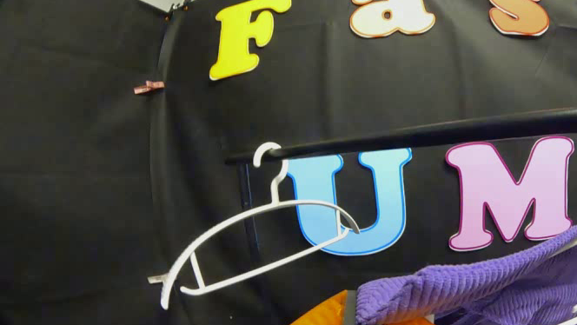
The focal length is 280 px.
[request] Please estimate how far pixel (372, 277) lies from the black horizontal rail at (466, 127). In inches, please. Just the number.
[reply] 25.1
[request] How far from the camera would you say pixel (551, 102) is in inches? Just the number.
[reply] 17.5
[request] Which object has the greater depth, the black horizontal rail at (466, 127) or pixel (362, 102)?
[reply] pixel (362, 102)
